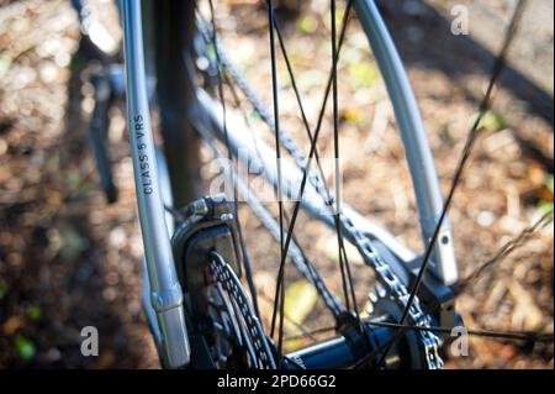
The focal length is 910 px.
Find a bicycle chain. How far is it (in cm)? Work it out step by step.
Position in the image: (347, 225)
Opposite edges: (201, 22), (440, 366)
Span in the image = √((440 - 201)² + (366 - 22)²) = 419 px
Actual span ≈ 27.0 cm
Depth = focal length × actual span / span in the image = 910 × 27.0 / 419 = 58.6 cm
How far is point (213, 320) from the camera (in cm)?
63.2
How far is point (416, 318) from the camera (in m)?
0.568
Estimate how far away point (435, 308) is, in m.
0.587
